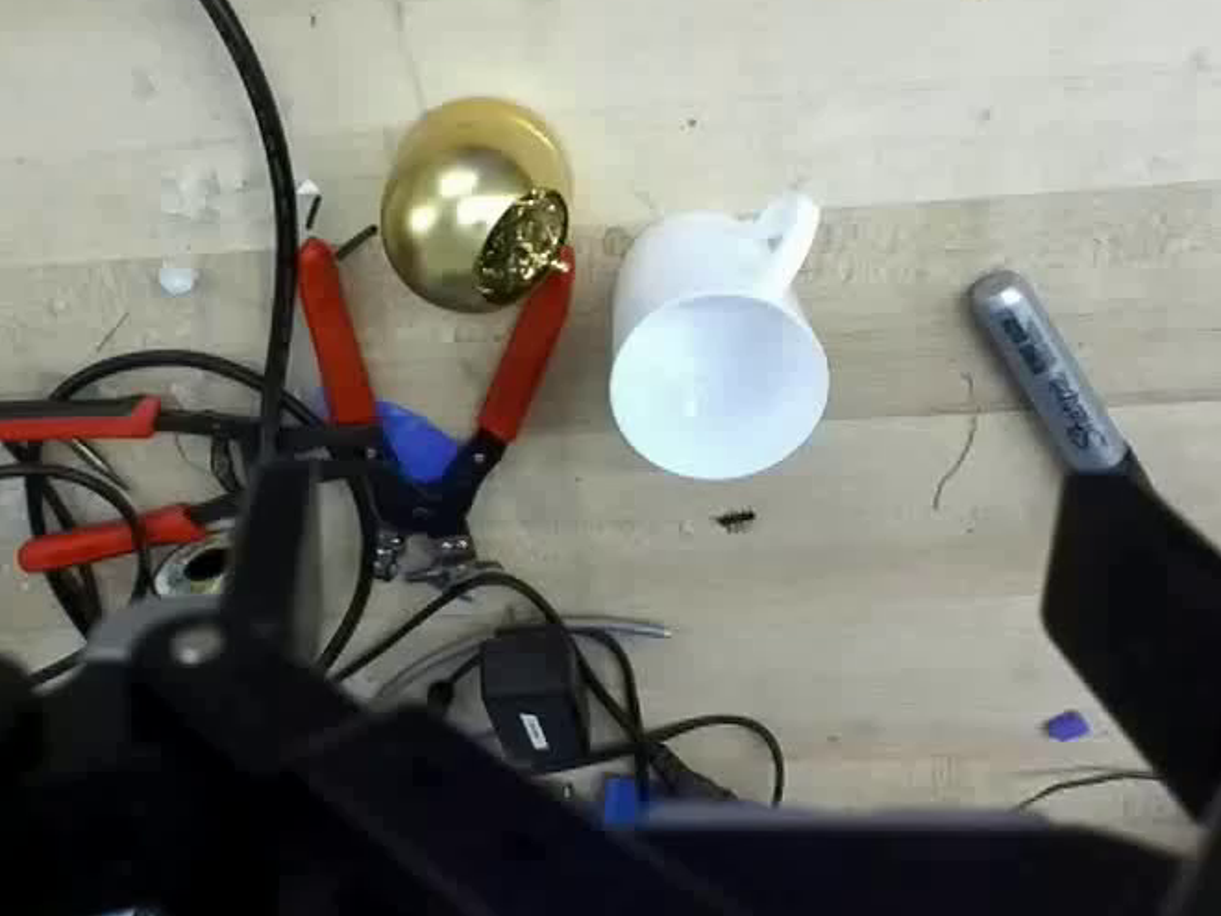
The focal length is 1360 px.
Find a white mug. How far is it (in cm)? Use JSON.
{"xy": [718, 369], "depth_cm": 45.8}
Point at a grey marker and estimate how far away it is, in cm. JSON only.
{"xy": [1014, 322], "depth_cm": 50.5}
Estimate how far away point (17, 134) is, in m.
0.526
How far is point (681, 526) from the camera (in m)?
0.582
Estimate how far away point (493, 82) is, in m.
0.501
